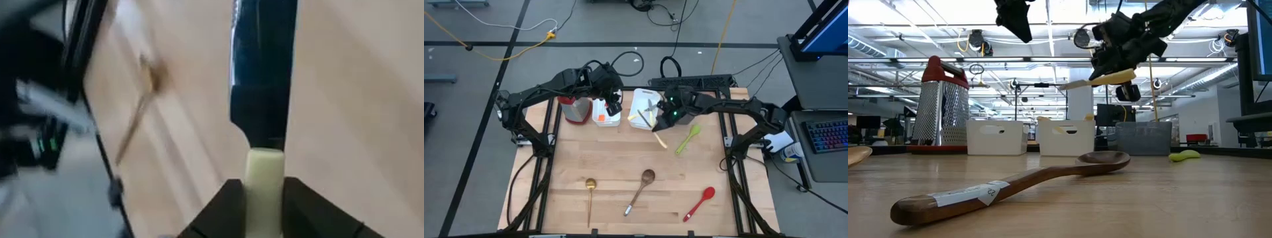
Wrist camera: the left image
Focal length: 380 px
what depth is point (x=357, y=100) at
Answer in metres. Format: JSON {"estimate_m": 0.247}
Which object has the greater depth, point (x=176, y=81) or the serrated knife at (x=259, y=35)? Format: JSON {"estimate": "point (x=176, y=81)"}
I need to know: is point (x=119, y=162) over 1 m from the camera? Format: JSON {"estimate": false}
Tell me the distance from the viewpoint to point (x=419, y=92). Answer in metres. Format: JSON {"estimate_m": 0.215}
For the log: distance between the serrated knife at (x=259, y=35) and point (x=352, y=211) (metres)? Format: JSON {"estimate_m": 0.198}
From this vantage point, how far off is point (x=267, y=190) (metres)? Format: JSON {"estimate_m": 0.096}
